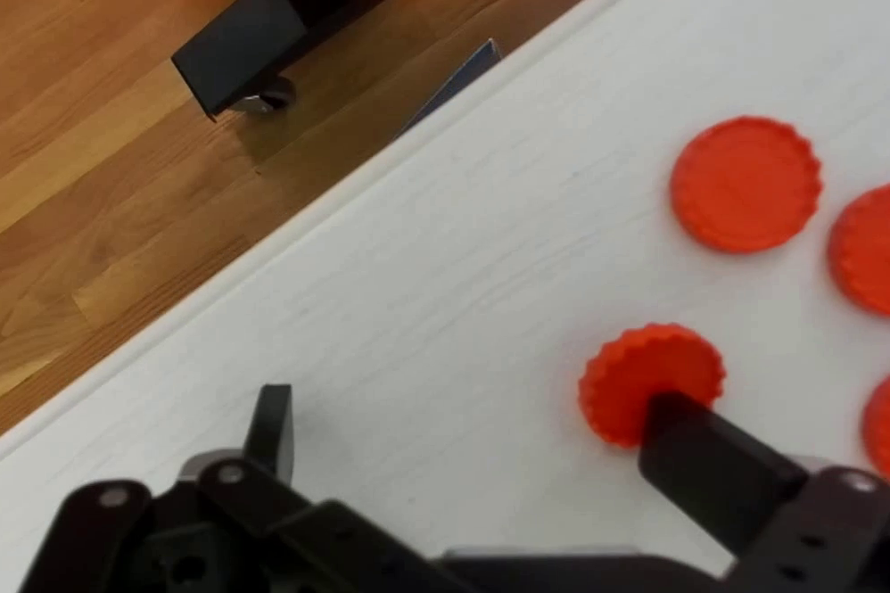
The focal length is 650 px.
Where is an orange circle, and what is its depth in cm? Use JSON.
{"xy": [618, 380], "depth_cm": 15.1}
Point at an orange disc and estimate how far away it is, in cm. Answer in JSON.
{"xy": [746, 184], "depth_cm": 15.0}
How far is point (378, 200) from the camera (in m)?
0.16
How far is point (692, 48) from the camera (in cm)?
15.4
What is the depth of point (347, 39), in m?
0.78
